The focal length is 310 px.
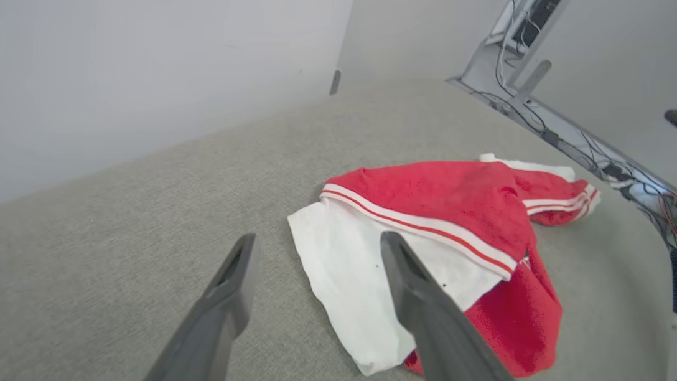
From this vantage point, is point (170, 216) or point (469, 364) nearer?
point (469, 364)

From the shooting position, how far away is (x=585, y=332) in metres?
0.295

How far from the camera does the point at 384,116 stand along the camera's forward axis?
0.442m

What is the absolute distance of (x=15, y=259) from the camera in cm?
19.0

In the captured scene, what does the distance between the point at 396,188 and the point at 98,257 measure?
10.03 inches

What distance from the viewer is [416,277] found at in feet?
0.272

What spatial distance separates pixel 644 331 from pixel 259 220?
427 mm

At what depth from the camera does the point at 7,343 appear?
157mm

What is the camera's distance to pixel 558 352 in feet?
0.882

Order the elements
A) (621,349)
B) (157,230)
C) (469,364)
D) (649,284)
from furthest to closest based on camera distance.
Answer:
(649,284) > (621,349) > (157,230) > (469,364)

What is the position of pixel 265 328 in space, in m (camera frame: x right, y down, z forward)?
(-0.050, 0.093, 0.203)

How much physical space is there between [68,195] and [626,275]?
602mm

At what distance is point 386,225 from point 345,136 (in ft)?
0.477

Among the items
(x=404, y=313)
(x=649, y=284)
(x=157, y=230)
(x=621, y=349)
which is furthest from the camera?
(x=649, y=284)

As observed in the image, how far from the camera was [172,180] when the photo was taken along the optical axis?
0.267 m

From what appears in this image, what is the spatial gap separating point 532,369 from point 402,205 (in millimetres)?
159

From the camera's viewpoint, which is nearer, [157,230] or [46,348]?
[46,348]

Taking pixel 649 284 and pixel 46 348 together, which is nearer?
pixel 46 348

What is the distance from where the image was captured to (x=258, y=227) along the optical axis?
10.07 inches

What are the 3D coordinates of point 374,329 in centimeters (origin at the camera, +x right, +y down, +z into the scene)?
(2.5, 9.9, 21.9)

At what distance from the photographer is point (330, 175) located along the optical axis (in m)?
0.322

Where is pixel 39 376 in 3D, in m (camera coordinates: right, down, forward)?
(-0.167, 0.104, 0.152)

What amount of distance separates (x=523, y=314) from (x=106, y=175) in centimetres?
36.2
